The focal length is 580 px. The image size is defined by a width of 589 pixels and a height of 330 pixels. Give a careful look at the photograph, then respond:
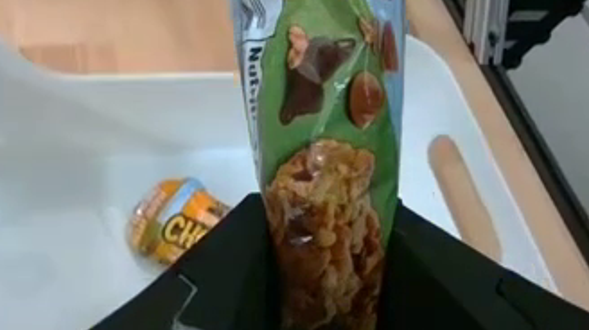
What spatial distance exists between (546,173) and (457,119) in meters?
0.15

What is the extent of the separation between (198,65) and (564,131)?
5.073ft

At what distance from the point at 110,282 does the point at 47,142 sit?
0.06 m

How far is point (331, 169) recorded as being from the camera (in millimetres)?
83

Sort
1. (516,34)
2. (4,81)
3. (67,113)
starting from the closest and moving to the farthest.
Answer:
(4,81), (67,113), (516,34)

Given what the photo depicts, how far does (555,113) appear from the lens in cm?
164.6

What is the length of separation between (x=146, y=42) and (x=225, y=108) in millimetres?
78

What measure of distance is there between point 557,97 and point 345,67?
69.71 inches

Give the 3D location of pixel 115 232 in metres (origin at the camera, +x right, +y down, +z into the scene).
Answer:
(-0.071, 0.026, 0.231)

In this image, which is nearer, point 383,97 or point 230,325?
point 230,325

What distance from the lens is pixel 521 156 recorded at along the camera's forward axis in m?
0.36

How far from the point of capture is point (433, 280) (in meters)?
0.08

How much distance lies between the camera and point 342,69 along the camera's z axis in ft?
0.27

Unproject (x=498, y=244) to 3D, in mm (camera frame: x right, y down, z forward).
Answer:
(75, 29, 221)

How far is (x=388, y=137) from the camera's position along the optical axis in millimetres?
86

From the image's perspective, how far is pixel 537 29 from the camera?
0.55 m

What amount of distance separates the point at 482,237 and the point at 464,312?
0.549 feet

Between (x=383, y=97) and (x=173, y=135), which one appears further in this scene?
(x=173, y=135)

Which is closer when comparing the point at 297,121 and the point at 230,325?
the point at 230,325

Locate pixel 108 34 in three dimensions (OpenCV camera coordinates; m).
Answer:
(-0.093, -0.065, 0.282)

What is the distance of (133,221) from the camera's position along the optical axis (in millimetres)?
232

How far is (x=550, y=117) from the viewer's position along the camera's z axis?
1630 mm

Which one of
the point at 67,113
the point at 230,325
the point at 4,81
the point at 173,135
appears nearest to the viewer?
the point at 230,325
